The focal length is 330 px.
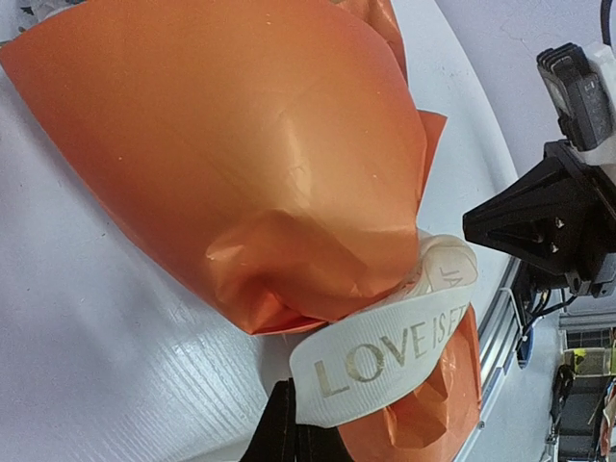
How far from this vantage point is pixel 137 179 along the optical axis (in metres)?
0.10

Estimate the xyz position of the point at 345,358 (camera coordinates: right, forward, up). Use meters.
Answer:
(0.012, 0.081, -0.035)

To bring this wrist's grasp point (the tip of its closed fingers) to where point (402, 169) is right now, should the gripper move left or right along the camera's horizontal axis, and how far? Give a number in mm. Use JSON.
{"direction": "right", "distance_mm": 35}

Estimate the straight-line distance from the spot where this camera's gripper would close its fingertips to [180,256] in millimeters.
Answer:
60

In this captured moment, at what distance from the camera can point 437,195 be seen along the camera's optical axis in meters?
0.32

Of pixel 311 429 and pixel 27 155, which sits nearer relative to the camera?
pixel 311 429

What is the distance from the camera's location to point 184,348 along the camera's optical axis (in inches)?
6.00

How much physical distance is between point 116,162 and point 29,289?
82 mm

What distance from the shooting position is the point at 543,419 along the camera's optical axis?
0.47m

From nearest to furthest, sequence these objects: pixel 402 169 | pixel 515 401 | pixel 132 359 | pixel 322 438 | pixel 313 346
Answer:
pixel 322 438 < pixel 313 346 < pixel 402 169 < pixel 132 359 < pixel 515 401

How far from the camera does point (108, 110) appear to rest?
0.09 m

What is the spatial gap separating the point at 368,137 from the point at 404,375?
0.07 metres

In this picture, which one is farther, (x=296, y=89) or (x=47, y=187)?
(x=47, y=187)

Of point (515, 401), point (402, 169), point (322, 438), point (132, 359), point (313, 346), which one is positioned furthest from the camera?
point (515, 401)

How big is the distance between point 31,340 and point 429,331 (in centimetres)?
16.4

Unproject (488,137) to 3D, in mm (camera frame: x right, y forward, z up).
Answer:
(305, 458, 142)

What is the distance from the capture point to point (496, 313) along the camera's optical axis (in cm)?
35.4

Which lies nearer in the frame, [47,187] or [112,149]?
[112,149]

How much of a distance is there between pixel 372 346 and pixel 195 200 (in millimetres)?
66

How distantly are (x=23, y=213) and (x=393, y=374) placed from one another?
166 mm

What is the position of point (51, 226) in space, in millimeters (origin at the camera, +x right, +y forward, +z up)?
(-117, 124, -1)

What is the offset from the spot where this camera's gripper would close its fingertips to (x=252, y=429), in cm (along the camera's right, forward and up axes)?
(-2.8, 6.9, -6.6)

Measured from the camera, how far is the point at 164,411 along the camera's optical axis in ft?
0.45

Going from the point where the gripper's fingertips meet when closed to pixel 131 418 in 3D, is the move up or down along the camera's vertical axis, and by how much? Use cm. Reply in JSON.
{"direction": "down", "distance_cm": 4.4}

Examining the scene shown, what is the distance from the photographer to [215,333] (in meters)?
0.16

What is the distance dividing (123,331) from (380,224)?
0.13 metres

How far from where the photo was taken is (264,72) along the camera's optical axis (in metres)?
0.09
